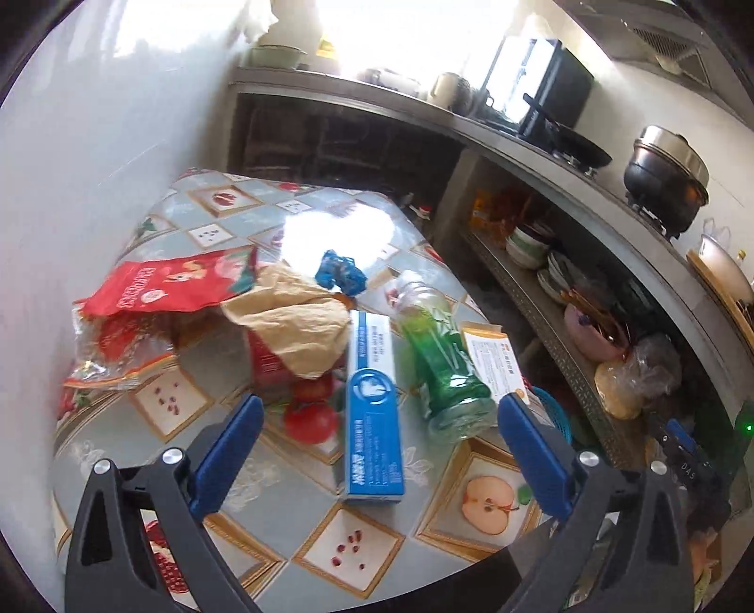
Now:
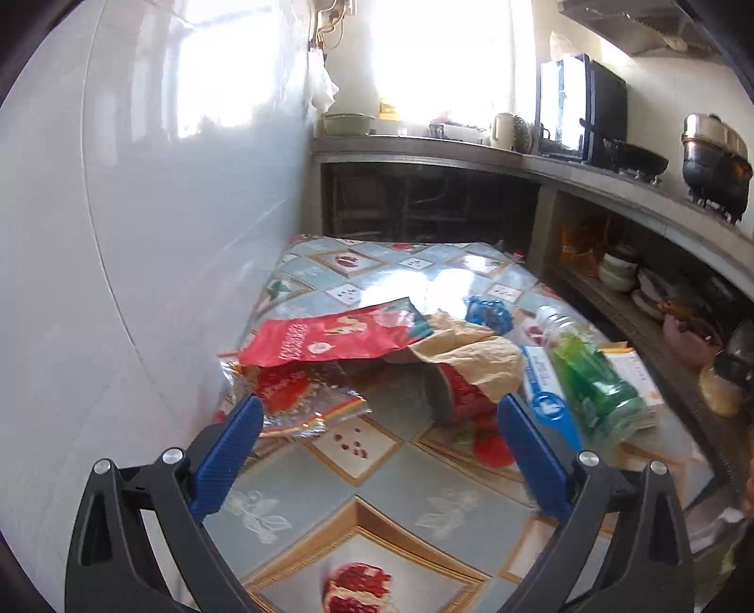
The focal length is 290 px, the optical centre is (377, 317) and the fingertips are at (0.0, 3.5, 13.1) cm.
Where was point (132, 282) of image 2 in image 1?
out of view
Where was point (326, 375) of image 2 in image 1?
[152, 326]
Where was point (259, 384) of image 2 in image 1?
[103, 332]
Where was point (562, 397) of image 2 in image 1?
[392, 378]
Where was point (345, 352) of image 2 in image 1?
[171, 303]
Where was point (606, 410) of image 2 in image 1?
[443, 403]
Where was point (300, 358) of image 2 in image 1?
[132, 307]
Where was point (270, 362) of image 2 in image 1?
[109, 310]
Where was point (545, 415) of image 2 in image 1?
[363, 397]
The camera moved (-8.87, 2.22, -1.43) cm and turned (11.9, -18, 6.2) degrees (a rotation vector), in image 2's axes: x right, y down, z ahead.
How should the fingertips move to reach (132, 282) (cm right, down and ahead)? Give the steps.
In image 1: out of view, so can't triangulate
Estimated depth ≈ 16.4 cm
Right of the camera ≈ -19.2 cm
Down from the camera ≈ -2.7 cm
Offset = (right, down, depth) - fingertips = (-19.2, -2.7, 16.4) - (0.0, 3.5, 13.1) = (-19.2, -6.2, 3.3) cm
Between the fingers? no
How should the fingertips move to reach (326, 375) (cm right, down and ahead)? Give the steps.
In image 1: (152, 326)
Lens distortion: too large to triangulate
Estimated depth ≈ 28.9 cm
Right of the camera ≈ -5.2 cm
Down from the camera ≈ 5.9 cm
Offset = (right, down, depth) - fingertips = (-5.2, 5.9, 28.9) - (0.0, 3.5, 13.1) = (-5.2, 2.4, 15.8) cm
Between the fingers? no
